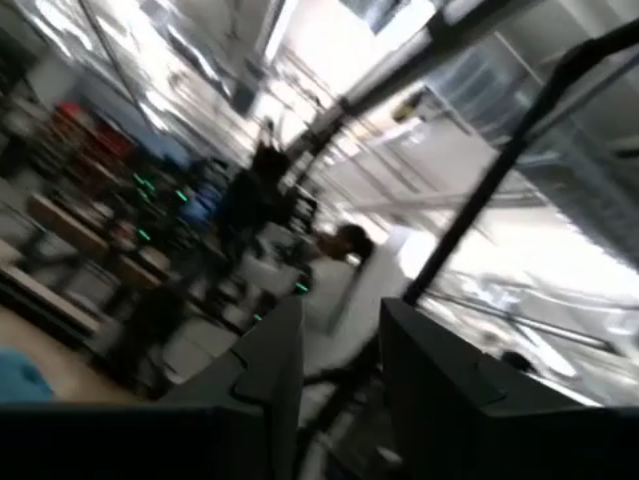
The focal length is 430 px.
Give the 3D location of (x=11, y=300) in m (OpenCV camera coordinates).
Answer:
(-0.510, 0.100, 0.693)

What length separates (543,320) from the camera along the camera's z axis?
4.598 meters

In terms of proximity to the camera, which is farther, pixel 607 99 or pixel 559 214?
pixel 559 214

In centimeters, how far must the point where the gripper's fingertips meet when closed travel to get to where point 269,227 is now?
51.2

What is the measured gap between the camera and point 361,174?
5.471m

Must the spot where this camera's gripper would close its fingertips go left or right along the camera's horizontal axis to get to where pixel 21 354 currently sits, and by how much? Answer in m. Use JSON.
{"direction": "left", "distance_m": 0.400}

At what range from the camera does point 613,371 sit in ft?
14.390

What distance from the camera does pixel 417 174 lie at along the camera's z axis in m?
4.949

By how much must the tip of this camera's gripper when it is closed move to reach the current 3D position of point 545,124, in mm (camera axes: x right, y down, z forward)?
(453, -255, 779)

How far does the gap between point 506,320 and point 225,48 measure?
14.314 ft

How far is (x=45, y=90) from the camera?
5.045 meters

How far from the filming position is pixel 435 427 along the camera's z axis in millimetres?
71

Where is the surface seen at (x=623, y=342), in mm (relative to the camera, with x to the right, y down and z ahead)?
(2811, 944, 4010)

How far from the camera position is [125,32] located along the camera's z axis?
5.297 metres

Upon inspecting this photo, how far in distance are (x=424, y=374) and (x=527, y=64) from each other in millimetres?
3007

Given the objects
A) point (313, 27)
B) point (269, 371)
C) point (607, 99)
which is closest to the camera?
point (269, 371)

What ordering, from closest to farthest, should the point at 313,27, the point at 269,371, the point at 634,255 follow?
the point at 269,371
the point at 634,255
the point at 313,27

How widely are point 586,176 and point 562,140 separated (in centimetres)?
31.5

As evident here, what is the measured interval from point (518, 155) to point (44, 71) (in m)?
5.897

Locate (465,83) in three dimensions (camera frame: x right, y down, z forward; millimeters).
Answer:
(887, -954, 2650)

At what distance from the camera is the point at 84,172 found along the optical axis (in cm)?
496.3

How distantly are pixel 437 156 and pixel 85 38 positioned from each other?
4537 millimetres

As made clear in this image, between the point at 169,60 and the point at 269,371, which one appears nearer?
the point at 269,371

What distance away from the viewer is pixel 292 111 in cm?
486.4

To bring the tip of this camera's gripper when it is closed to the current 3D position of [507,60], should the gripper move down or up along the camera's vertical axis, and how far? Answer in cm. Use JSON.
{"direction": "up", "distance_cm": 108.4}

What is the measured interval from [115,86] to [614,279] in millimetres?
5851

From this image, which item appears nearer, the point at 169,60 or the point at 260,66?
the point at 260,66
